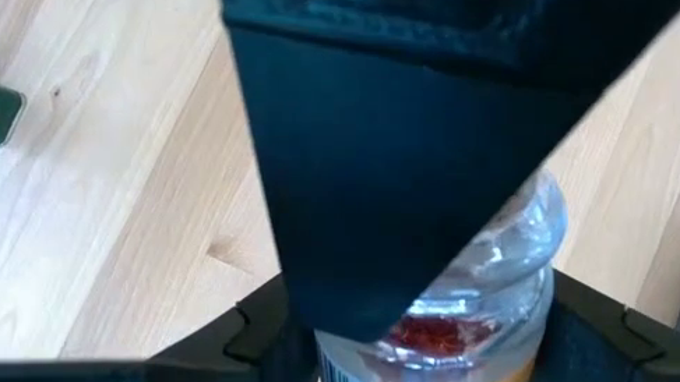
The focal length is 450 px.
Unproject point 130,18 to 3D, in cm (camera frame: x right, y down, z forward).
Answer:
(-11.9, -9.8, 26.9)

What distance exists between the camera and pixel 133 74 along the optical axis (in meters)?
0.266

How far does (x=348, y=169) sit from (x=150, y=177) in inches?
9.35

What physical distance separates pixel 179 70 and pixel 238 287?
5.00 inches

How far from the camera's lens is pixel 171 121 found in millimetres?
262

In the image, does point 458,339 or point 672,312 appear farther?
point 672,312

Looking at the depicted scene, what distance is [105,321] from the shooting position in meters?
0.253

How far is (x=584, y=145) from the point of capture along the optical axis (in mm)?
252

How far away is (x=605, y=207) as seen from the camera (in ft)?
0.813

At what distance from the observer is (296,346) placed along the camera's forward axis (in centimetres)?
7.6

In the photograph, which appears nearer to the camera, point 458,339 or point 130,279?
point 458,339

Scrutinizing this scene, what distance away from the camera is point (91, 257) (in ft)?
0.840

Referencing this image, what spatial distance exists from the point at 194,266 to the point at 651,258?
257 millimetres

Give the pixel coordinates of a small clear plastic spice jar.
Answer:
[441, 329]

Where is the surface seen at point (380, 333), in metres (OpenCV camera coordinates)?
(0.006, 0.022, 0.068)

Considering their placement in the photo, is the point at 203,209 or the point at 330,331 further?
the point at 203,209

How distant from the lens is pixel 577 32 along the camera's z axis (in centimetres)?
2.9

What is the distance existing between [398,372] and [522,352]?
0.84 inches
